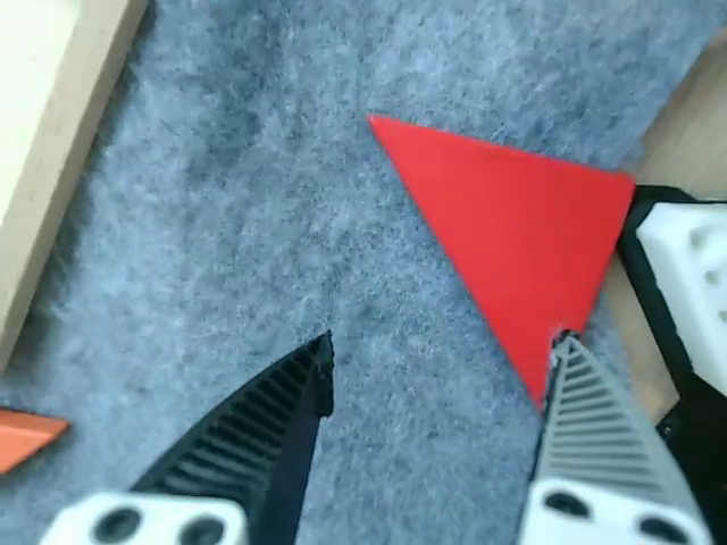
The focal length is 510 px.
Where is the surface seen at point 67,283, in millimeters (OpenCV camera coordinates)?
(-83, 2, 144)

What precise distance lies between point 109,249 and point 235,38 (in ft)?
0.21

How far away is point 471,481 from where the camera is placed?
0.16 metres

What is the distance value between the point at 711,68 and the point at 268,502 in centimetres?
13.9

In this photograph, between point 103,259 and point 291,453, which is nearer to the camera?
point 291,453

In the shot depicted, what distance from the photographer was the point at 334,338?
14.6 centimetres

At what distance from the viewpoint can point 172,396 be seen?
5.95 inches

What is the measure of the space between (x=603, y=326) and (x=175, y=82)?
13.0 cm

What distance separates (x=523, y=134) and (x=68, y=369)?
143mm

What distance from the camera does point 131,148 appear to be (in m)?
0.14

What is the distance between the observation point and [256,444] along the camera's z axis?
0.09m

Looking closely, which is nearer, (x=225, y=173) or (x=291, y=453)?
(x=291, y=453)

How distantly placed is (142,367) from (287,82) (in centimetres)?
9.0

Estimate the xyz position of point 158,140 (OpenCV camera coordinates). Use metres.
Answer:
(-0.054, -0.035, 0.134)

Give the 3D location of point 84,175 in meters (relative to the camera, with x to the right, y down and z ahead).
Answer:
(-0.074, -0.027, 0.137)

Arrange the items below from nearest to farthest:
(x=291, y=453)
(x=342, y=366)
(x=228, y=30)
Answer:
(x=291, y=453)
(x=228, y=30)
(x=342, y=366)

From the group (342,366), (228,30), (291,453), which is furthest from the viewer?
(342,366)

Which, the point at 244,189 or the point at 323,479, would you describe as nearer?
the point at 244,189

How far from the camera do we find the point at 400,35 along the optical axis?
0.13 meters

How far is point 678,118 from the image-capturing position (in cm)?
12.9

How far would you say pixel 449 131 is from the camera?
132 mm

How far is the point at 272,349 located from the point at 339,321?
0.069 feet

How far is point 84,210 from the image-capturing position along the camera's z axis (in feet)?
0.46
